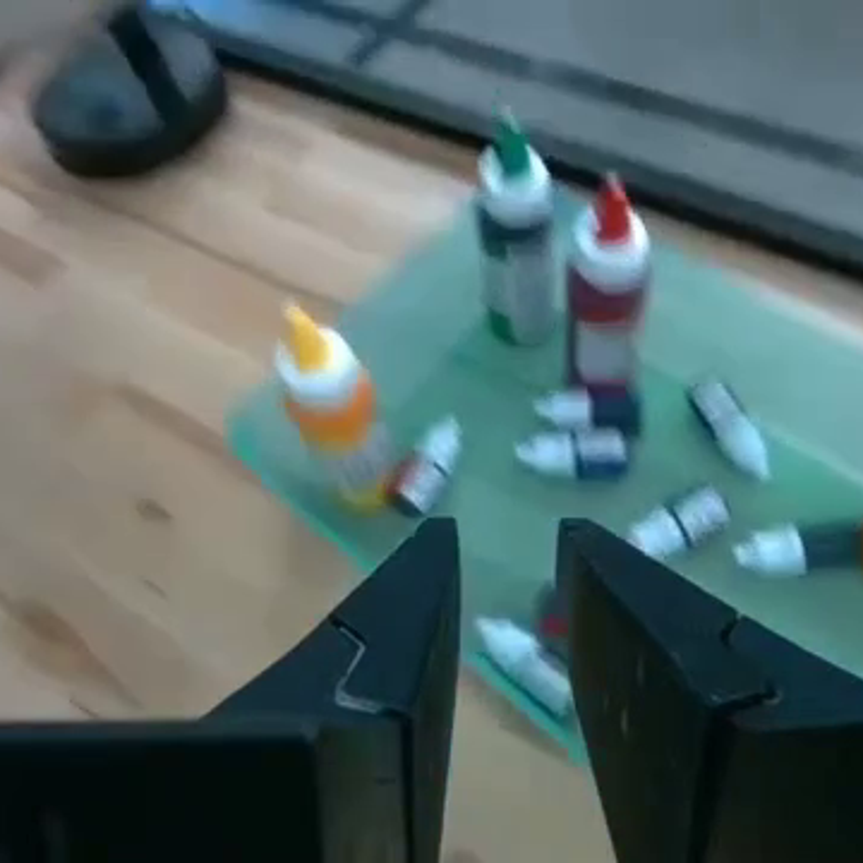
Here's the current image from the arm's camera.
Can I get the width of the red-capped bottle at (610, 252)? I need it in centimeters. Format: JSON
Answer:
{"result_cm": 3.0}
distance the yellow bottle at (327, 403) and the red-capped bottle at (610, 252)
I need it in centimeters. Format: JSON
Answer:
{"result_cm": 12.1}
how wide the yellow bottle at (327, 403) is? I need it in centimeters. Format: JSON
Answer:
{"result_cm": 3.2}
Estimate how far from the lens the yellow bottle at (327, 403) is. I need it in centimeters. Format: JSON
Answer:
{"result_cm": 28.3}
